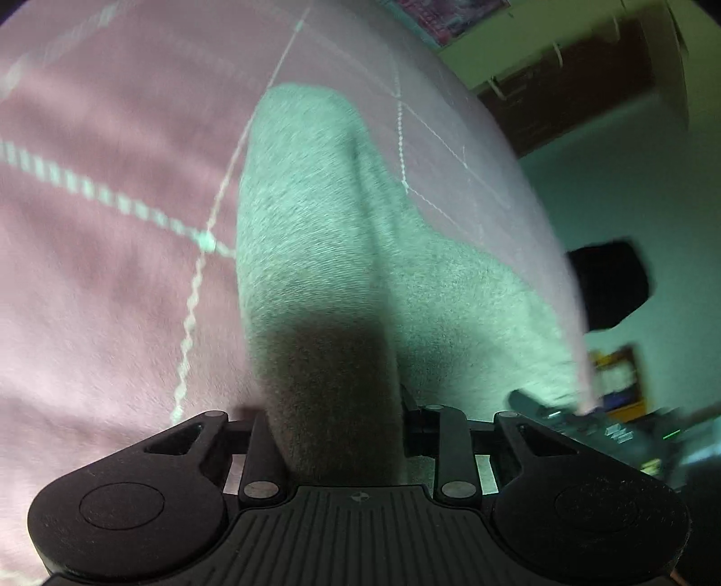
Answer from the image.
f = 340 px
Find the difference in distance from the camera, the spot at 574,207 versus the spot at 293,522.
Roughly 227.7 cm
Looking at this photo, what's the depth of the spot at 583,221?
Roughly 226.3 cm
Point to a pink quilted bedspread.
99,189
